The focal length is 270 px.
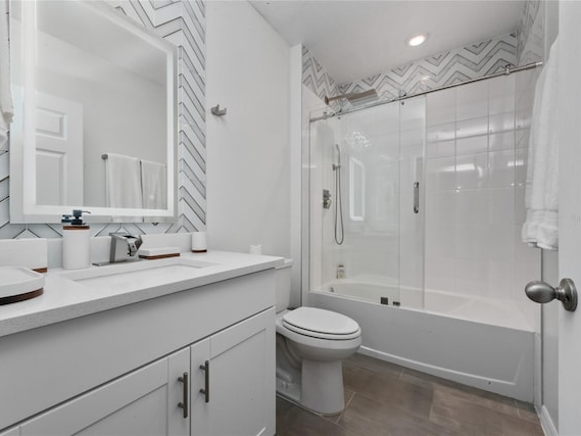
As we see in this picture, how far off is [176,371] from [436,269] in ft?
7.95

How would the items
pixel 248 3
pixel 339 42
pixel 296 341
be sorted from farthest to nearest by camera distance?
pixel 339 42, pixel 248 3, pixel 296 341

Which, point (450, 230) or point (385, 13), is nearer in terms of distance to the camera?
point (385, 13)

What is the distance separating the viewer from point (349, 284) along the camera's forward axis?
2.40 meters

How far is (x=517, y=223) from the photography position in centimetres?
220

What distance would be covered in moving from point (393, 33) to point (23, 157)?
2520mm

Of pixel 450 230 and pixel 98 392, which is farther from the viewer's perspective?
pixel 450 230

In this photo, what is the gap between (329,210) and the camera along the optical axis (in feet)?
8.21

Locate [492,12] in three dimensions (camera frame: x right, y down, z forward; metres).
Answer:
(1.46, -1.49, 2.04)

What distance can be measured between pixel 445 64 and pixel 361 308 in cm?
229

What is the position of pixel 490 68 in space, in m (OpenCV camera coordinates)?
(1.68, -1.25, 2.36)

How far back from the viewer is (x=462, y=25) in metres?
2.16

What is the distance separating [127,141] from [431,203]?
2447 millimetres

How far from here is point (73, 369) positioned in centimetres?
56

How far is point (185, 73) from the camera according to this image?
1.42 metres

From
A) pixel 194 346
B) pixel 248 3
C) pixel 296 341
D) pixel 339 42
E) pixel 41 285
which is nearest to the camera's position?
pixel 41 285

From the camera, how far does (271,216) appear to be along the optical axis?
6.68 ft

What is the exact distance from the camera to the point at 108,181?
1156 millimetres

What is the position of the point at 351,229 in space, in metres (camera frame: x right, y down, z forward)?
(0.54, 0.10, 2.47)

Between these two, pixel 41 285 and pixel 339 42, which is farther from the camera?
pixel 339 42

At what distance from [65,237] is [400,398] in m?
1.84

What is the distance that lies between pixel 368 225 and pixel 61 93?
7.03 feet

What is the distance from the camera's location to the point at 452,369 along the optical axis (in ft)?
5.85
